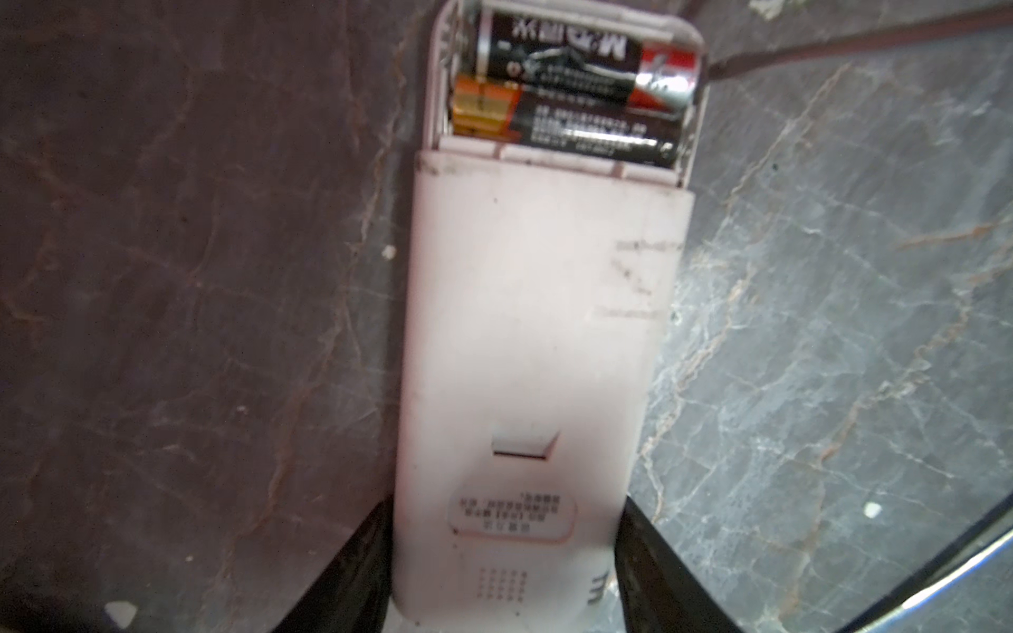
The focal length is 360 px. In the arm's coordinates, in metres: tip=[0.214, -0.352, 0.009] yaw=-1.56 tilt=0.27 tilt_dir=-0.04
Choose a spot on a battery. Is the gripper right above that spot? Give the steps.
Battery: pixel (515, 113)
Spot straight below the gripper: (499, 520)
Error right in the picture ≈ 0.003 m
Error up in the picture ≈ 0.090 m
Picture right, in the arm's axes = (cos(yaw), sin(yaw)) = (cos(-1.56), sin(-1.56)) = (0.011, -1.000)
Picture up, in the arm's axes = (-sin(yaw), cos(yaw)) = (1.000, 0.011)
Move = error right × picture right + error up × picture up = 0.003 × (0.011, -1.000) + 0.090 × (1.000, 0.011) = (0.090, -0.002) m
Target = tip + move = (0.214, -0.352) + (0.090, -0.002) = (0.304, -0.354) m
Length of the move = √(0.090² + (-0.002)²) = 0.090 m
Lined up (within 0.02 m)? 0.090 ≥ 0.02, so no
